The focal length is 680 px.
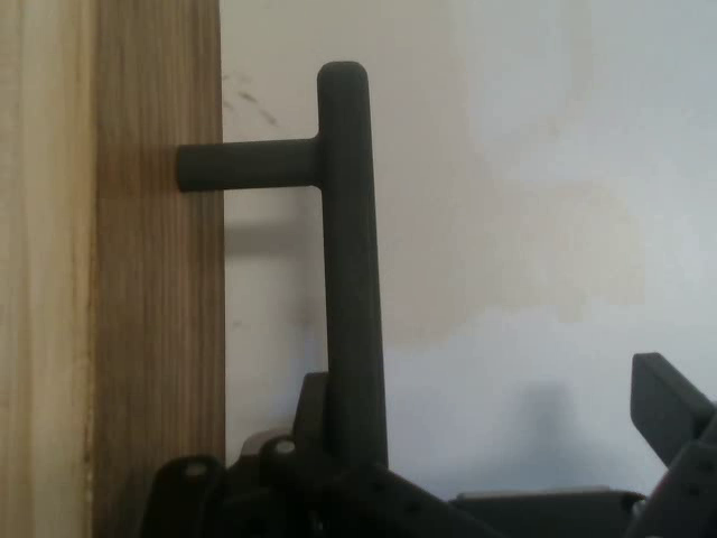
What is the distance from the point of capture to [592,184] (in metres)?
0.258

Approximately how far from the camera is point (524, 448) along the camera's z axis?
0.797ft

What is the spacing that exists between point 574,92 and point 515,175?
0.040 meters

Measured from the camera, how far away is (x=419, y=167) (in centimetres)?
26.1

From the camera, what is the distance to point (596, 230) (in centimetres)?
25.5

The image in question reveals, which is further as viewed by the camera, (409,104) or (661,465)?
(409,104)

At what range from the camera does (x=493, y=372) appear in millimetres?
248

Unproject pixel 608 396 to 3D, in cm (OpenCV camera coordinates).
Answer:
(9.0, 4.6, 24.5)

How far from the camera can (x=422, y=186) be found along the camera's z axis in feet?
0.852

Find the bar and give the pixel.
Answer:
[352,280]

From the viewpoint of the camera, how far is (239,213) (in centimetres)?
26.1

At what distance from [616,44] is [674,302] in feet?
0.335

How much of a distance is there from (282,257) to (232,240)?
0.81 inches

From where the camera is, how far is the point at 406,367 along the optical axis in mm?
249

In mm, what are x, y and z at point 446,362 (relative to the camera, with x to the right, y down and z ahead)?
(32, 35, 249)

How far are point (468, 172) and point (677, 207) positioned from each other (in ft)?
0.256
